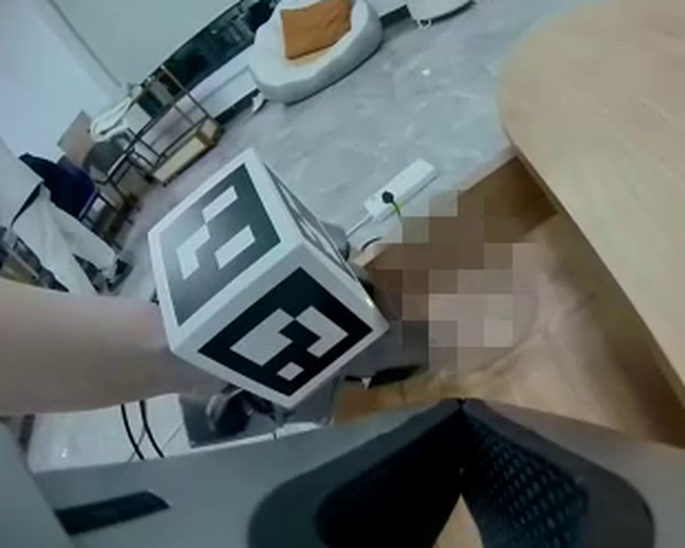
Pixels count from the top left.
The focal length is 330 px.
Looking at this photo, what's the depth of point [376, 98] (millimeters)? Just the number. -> 1461
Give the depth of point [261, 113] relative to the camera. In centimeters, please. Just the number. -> 241.9
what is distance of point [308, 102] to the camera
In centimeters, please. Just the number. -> 198.2
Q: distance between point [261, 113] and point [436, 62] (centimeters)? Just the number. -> 148.1
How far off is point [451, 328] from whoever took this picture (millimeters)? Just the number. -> 294
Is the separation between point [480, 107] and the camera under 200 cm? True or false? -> true
